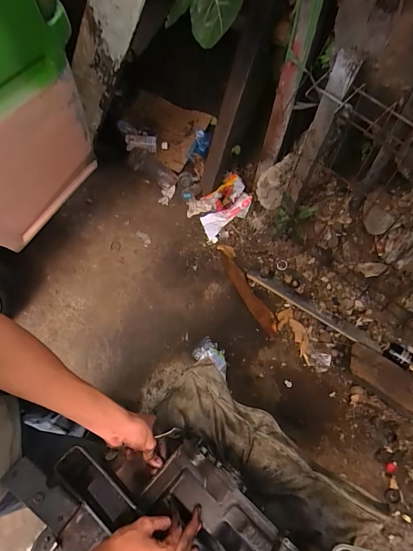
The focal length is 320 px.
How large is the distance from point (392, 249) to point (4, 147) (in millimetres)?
1196

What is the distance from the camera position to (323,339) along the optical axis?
1261mm

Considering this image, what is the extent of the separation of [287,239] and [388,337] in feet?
1.72

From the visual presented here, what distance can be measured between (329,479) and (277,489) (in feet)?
0.37

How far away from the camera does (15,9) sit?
0.75 metres

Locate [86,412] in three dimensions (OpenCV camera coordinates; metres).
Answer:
(-0.169, 0.194, 0.429)

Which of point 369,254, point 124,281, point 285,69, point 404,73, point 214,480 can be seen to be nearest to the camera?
point 214,480

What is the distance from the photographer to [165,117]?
1.62 m

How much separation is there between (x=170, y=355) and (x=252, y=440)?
2.090 feet

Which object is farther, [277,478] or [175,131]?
[175,131]

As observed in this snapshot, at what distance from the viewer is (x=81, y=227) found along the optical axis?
4.737 ft

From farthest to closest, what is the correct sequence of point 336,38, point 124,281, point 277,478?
point 124,281, point 336,38, point 277,478

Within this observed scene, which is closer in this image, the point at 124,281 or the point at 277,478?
the point at 277,478

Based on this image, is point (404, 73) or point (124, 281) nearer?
point (404, 73)

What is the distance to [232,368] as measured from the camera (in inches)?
49.06

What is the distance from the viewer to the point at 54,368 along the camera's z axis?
15.87 inches

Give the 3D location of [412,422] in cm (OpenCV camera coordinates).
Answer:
(72.2, 52.5, 113.4)

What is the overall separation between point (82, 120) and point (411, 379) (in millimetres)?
1368

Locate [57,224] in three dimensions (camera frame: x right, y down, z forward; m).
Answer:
(-0.665, -0.215, 1.440)

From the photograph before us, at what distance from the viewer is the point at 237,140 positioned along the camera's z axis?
1555mm

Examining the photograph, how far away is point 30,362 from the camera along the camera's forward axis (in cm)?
38.0

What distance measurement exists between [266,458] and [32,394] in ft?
1.55

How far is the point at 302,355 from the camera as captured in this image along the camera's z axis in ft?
4.06
